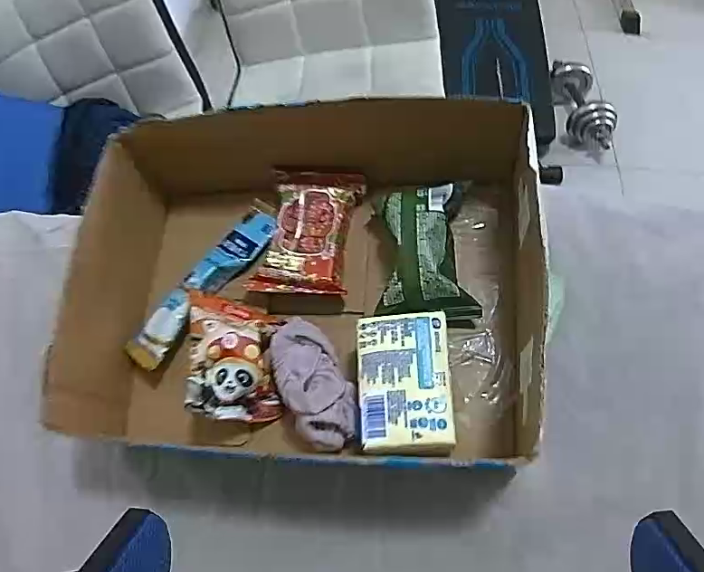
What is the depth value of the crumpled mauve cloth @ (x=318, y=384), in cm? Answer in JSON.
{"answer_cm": 38.1}
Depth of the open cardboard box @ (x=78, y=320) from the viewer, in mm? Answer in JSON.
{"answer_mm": 391}
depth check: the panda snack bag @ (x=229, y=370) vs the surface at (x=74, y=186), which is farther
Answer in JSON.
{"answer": "surface at (x=74, y=186)"}
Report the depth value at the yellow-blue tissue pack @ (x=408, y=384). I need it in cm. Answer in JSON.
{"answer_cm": 36.0}
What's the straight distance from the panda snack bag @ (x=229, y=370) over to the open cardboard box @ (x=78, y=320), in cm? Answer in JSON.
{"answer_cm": 12.6}
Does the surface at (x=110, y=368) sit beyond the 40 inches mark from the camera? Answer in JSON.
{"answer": false}
